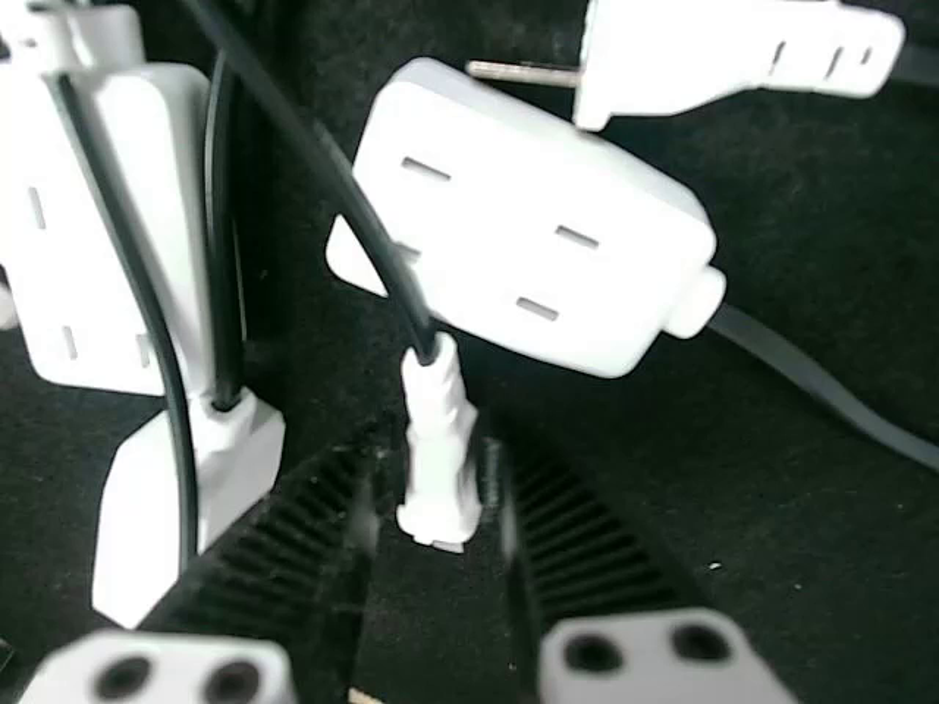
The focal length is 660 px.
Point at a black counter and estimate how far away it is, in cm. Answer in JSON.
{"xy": [822, 585], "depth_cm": 15.4}
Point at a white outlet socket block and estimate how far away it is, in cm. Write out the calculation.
Location: (534, 273)
Edges: (356, 152), (708, 317)
Size in the image = √((708 - 356)² + (317 - 152)²) = 389 px
True size ≈ 6.1 cm
Distance = focal length × true size / size in the image = 660 × 6.1 / 389 = 10.3 cm
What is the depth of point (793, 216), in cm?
11.0
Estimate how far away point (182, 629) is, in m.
0.081
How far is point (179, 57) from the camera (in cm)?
10.6
